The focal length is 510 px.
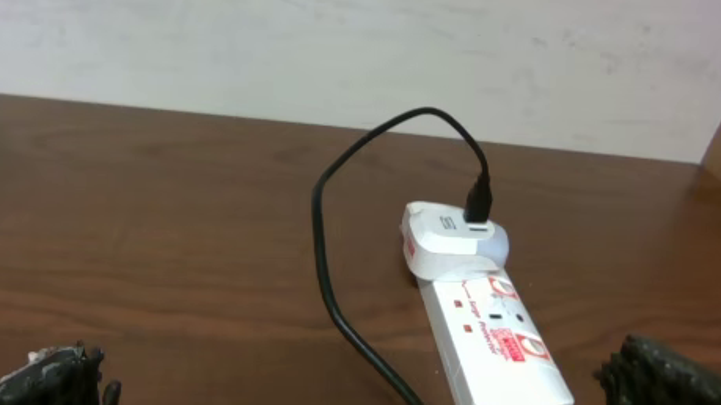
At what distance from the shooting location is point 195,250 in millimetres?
374

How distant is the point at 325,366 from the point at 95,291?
0.16 metres

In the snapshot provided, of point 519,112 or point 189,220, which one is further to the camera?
point 519,112

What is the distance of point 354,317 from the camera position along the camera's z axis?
33.7 centimetres

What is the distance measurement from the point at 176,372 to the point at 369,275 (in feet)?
0.50

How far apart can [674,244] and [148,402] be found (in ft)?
1.55

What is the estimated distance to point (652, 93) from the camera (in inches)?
24.86

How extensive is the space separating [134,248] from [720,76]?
2.231ft

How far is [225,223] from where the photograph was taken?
1.336 feet

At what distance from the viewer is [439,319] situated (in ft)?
1.07

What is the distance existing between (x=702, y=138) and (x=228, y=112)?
60.4cm

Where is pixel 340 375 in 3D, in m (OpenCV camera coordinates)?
(-0.012, 0.101, 0.294)

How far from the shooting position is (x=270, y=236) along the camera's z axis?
15.80 inches

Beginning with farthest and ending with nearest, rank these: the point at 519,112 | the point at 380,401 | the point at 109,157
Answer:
the point at 519,112 → the point at 109,157 → the point at 380,401

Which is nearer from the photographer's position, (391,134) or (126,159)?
(126,159)

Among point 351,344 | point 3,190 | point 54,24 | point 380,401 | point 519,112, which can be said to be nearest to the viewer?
point 380,401

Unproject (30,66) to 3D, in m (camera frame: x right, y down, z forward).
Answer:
(-0.368, -0.152, 0.553)

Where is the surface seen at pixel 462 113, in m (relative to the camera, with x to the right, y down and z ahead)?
(0.124, -0.108, 0.625)

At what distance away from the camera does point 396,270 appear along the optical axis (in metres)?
0.39

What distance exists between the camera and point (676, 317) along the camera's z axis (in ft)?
1.29

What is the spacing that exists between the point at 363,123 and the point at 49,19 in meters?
0.36

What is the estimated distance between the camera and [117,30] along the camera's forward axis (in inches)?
21.31
